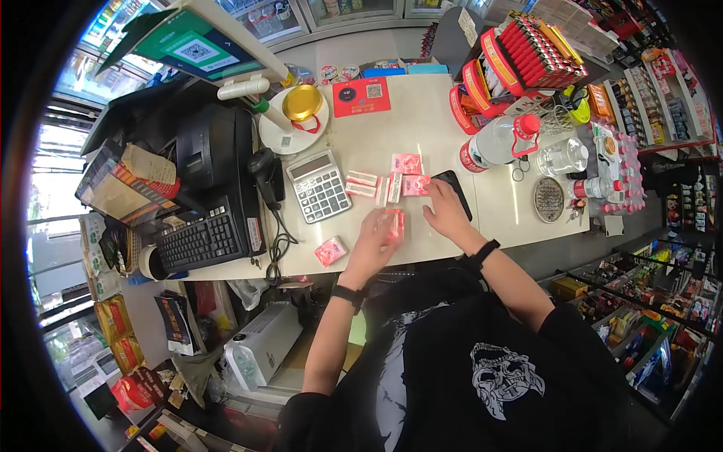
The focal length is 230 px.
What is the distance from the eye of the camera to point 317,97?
0.561m

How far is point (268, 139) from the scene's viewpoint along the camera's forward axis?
1.911 ft

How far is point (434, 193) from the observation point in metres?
0.499

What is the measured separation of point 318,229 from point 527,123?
0.545 metres

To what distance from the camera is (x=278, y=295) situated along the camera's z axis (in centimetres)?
140.7

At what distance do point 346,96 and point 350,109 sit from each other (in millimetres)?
44

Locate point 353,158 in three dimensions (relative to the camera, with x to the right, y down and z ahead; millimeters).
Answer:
(-73, -188, 600)

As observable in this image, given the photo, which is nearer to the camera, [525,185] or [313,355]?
[313,355]

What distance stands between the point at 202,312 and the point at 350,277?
92.5 centimetres

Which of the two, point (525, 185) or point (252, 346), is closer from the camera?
point (525, 185)

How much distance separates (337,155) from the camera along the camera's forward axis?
2.002 ft

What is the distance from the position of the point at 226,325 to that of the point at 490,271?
1244 mm

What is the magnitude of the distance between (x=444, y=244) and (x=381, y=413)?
1.538 feet

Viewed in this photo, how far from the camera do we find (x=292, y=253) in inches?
24.54

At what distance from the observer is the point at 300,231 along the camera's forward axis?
0.618 meters

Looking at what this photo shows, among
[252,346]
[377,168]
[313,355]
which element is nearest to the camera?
[313,355]

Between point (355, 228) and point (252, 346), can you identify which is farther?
point (252, 346)

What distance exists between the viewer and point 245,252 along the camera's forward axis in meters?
0.502

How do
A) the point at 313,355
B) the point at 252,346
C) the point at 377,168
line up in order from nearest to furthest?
1. the point at 313,355
2. the point at 377,168
3. the point at 252,346

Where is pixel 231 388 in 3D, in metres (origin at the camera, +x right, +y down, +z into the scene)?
(-0.587, 0.628, 0.604)

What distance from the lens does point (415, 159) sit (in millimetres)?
578

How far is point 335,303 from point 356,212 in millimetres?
263

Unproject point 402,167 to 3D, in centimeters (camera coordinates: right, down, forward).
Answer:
(5.4, -15.5, 58.1)
